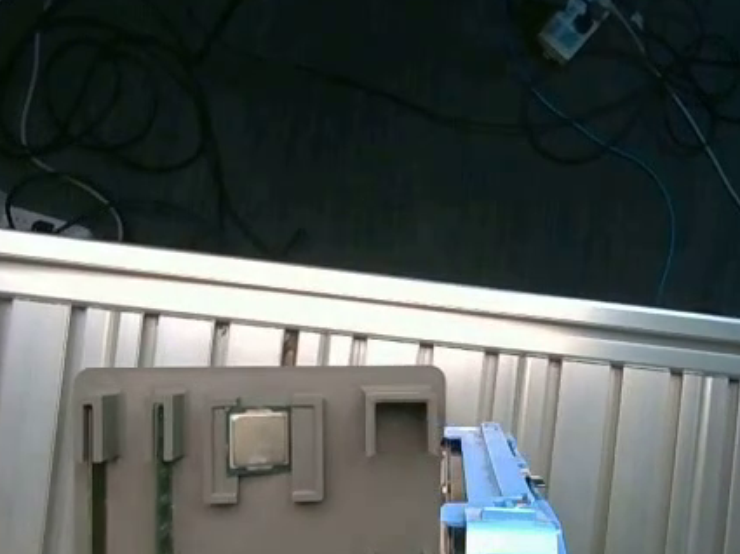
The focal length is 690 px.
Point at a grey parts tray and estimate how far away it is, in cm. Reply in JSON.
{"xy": [258, 504], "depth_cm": 39.0}
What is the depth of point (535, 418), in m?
0.424
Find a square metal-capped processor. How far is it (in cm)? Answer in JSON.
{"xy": [258, 436], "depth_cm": 38.4}
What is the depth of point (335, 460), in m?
0.396
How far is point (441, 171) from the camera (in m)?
1.257
